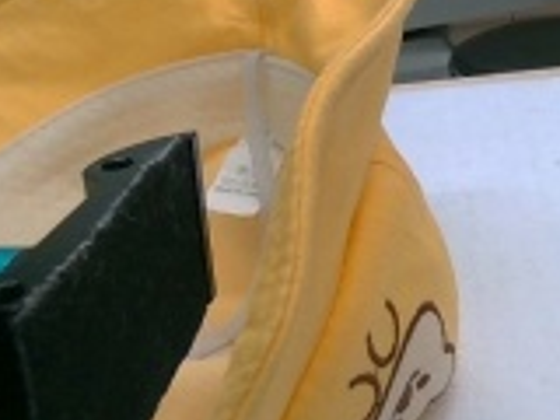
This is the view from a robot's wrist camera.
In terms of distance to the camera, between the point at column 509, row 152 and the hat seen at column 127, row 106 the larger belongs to the point at column 509, row 152.
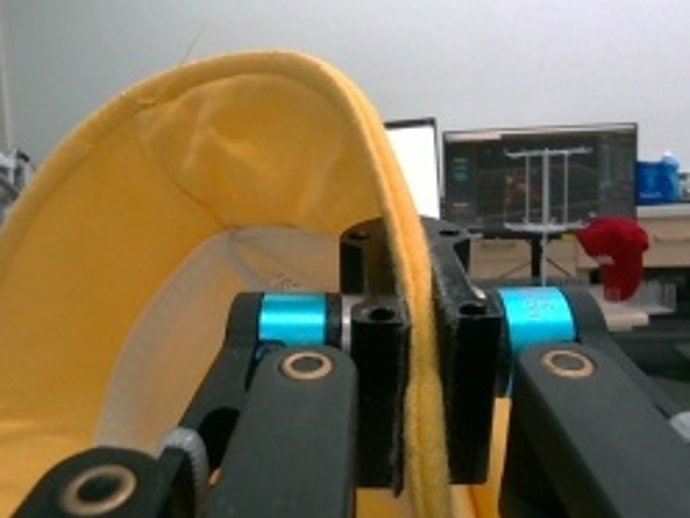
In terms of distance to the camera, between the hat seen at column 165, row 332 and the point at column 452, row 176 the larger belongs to the point at column 452, row 176.
